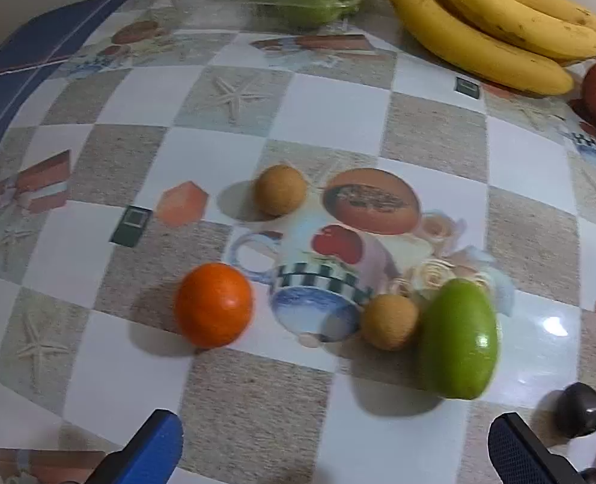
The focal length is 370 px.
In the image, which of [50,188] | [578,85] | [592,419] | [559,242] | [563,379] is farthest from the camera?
[578,85]

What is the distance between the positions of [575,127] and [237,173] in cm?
25.9

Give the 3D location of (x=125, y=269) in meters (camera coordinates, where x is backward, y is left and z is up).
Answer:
(-0.184, 0.093, -0.012)

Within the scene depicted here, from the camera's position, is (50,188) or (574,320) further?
(50,188)

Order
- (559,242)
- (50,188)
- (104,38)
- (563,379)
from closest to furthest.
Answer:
(563,379) < (559,242) < (50,188) < (104,38)

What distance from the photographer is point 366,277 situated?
17.7cm

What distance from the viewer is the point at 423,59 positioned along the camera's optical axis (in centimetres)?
25.3

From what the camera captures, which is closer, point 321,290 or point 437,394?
point 437,394

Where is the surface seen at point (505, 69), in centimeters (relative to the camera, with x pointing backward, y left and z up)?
(-22.5, -14.9, 13.7)

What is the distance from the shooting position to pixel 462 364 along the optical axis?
12.6 centimetres

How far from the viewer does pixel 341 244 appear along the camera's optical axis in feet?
0.61

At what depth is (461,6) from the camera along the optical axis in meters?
0.22

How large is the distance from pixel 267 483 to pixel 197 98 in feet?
0.76

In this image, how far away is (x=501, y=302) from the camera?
0.17 meters

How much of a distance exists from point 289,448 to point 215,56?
26.9 cm

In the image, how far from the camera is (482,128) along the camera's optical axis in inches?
8.50

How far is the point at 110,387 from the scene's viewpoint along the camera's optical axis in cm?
15.7

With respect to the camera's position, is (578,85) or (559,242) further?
(578,85)

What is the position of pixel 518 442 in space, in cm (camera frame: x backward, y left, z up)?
(-7.6, -6.0, -5.3)

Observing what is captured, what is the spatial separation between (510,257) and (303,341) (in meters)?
0.12

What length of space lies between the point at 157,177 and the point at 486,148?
0.665 ft

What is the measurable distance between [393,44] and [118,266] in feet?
0.84

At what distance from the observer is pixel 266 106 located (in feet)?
0.75
